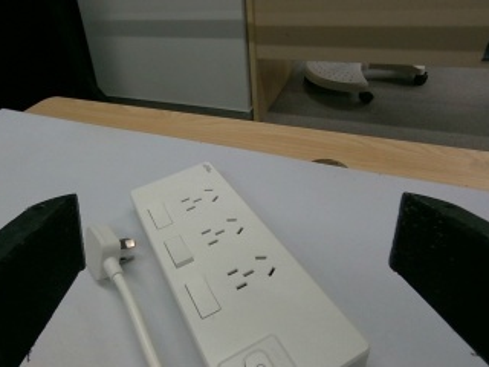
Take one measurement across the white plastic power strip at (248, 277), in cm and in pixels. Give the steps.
True size ≈ 8.5 cm
Opposite edges: (191, 328), (284, 247)
Size in pixels = √((284 - 191)² + (328 - 247)²) = 123 px
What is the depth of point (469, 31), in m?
1.063
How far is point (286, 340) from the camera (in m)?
0.189
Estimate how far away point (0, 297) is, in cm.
6.2
